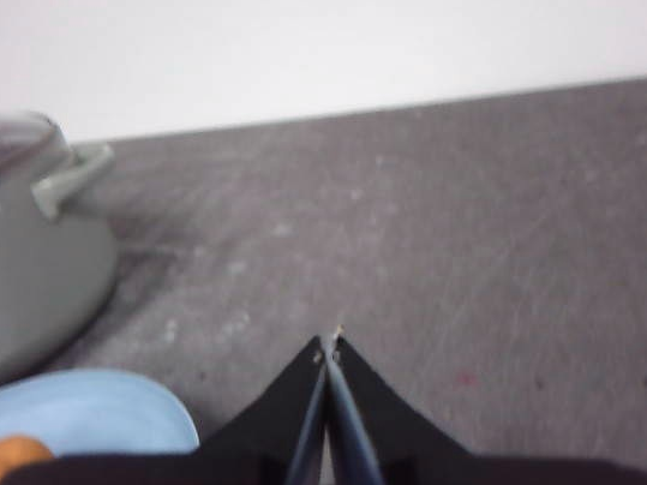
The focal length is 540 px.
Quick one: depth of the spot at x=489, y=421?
About 27.0 cm
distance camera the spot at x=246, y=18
About 71.6 cm
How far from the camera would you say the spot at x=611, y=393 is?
About 27.2 cm
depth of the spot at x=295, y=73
About 74.5 cm
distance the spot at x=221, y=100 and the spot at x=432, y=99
About 30.0 cm
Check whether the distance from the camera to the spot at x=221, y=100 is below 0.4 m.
No
